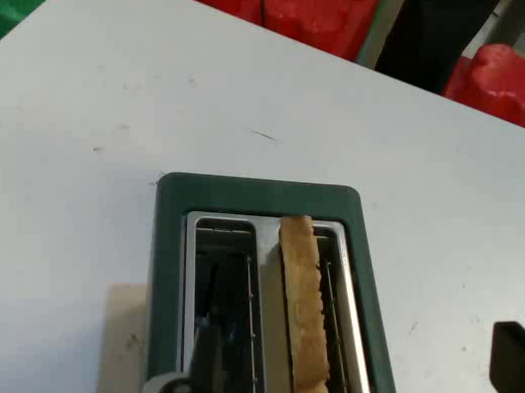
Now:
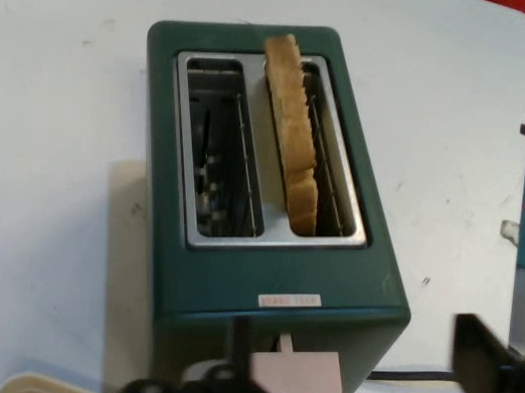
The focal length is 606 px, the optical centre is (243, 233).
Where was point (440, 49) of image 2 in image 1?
[459, 175]
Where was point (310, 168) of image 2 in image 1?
[322, 379]
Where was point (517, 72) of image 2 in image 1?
out of view
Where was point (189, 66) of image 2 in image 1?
[198, 225]
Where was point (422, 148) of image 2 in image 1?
[438, 285]
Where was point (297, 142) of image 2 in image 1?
[310, 355]
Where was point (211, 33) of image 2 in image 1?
[225, 190]
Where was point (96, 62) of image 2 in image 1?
[104, 172]
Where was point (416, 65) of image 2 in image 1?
[434, 191]
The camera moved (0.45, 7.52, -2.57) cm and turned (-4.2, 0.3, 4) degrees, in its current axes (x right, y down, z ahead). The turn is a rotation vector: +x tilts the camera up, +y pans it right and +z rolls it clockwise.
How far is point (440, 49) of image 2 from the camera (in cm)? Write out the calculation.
Same point in image 1: (459, 175)
Lens distortion: small
Corrected for the turn = (459, 175) rotated by (4.2, -0.3, -4) degrees = (452, 115)
Shift in y = 115 − 49 = 66 px
Pixels from centre = 115 − 233 = -118 px
Depth = (focal length × move down − pixels from centre × move ahead) ÷ shift = (606 × 7.52 − (-118) × (-2.57)) ÷ 66 = (4557.12 − 303.26) ÷ 66 = 4253.86 ÷ 66 = 64.5 cm
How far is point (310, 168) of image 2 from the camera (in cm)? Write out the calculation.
Same point in image 1: (322, 379)
Lens distortion: small
Corrected for the turn = (322, 379) rotated by (4.2, -0.3, -4) degrees = (326, 327)
Shift in y = 327 − 168 = 159 px
Pixels from centre = 327 − 233 = 94 px
Depth = (focal length × move down − pixels from centre × move ahead) ÷ shift = (606 × 7.52 − 94 × (-2.57)) ÷ 159 = (4557.12 − (-241.58)) ÷ 159 = 4798.7 ÷ 159 = 30.2 cm
